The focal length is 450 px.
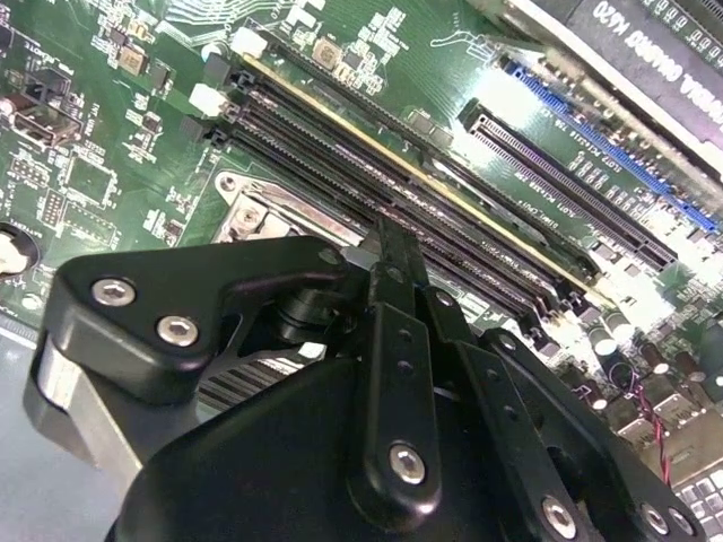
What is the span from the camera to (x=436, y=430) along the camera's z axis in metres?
0.072

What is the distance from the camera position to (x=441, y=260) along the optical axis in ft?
0.569

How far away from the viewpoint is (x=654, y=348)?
0.187 meters

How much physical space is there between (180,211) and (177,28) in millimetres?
65

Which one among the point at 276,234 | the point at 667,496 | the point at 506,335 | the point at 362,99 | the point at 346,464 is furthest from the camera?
the point at 276,234

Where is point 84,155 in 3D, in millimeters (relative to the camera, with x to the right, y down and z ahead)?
(-103, -42, 165)

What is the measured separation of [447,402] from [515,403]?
0.043 ft

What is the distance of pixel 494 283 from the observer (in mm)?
180

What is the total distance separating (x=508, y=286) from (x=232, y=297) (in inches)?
4.88

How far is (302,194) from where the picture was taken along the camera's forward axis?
164mm

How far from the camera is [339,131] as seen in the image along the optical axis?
15.0 centimetres

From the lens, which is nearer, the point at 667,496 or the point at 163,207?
the point at 667,496

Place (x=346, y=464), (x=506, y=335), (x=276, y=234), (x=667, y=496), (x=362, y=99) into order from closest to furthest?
1. (x=346, y=464)
2. (x=667, y=496)
3. (x=506, y=335)
4. (x=362, y=99)
5. (x=276, y=234)

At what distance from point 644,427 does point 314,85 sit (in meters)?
0.195

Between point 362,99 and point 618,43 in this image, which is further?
point 362,99

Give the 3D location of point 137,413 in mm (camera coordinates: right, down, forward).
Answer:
(-34, 22, 67)

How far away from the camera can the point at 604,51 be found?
2.88 inches

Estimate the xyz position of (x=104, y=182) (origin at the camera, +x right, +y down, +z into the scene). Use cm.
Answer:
(-9.8, -3.3, 17.0)

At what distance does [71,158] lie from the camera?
0.166 m

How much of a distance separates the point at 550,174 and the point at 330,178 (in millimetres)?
75

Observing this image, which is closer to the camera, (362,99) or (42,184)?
(362,99)

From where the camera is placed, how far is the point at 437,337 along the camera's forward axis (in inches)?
4.25

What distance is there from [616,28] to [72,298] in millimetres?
95
